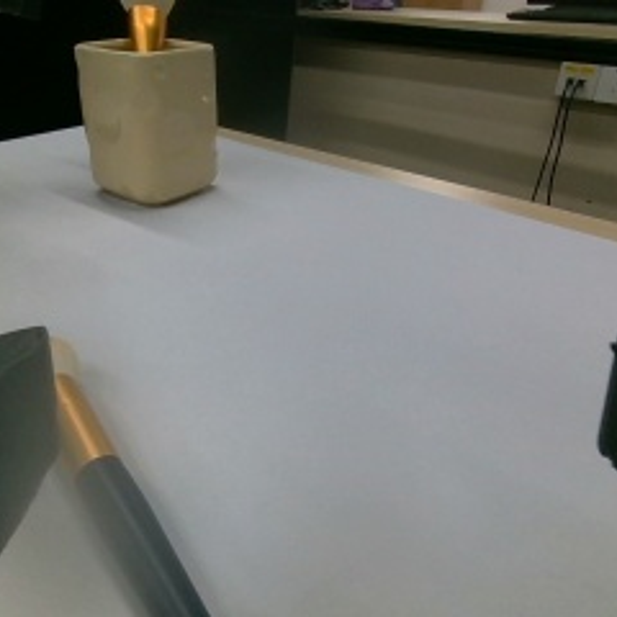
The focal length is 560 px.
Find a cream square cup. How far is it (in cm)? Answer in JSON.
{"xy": [147, 91], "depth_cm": 37.7}
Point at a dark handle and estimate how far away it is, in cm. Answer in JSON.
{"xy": [127, 525], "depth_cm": 16.7}
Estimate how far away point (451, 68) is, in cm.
142.9
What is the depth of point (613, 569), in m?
0.169
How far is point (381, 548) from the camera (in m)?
0.175
